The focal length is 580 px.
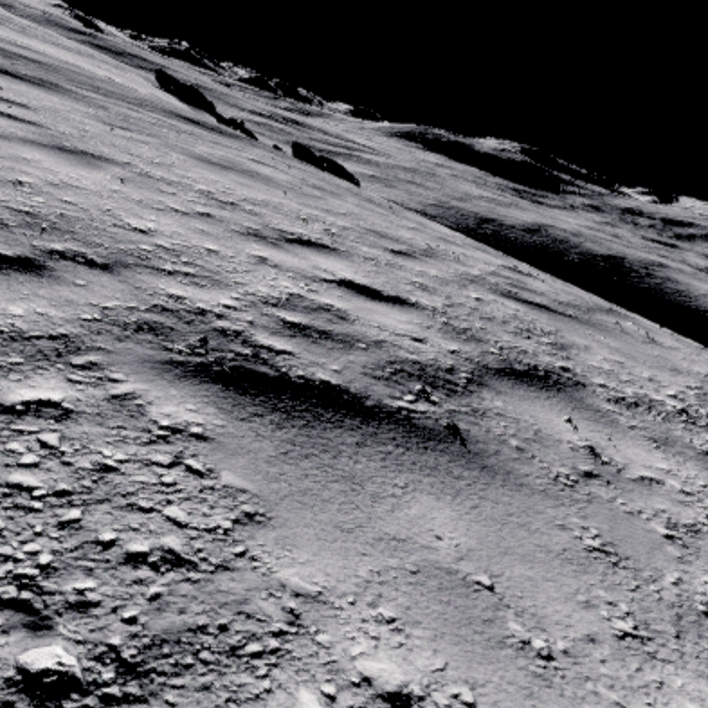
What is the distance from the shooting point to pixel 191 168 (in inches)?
247

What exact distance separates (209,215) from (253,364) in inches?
102

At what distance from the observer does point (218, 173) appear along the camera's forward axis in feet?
21.6

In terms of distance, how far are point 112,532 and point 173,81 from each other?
1160 inches

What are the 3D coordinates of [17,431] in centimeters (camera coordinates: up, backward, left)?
(-19, -133, 84)

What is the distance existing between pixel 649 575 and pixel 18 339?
2.10 metres

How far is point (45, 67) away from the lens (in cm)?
1208

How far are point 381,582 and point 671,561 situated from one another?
3.83 feet

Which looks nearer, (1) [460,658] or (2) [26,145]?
(1) [460,658]

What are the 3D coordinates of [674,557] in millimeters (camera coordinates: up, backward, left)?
(-687, -1996, -1056)

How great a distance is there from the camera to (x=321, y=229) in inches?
219

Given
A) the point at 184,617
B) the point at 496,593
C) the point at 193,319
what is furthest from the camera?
the point at 193,319

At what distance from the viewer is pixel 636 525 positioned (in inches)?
83.6

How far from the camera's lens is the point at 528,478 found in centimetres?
216

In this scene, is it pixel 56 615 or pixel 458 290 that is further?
pixel 458 290

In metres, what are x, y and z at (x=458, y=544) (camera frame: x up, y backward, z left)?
(-0.53, -1.59, -0.29)

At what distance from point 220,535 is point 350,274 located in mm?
3142

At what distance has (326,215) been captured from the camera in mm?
6492

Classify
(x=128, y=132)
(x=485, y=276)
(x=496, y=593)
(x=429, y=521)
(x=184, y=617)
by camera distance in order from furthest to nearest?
(x=128, y=132) → (x=485, y=276) → (x=429, y=521) → (x=496, y=593) → (x=184, y=617)

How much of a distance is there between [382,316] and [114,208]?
6.03 feet

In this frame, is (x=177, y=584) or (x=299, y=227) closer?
(x=177, y=584)

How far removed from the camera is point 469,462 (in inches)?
82.7

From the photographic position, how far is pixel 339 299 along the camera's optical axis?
352 cm
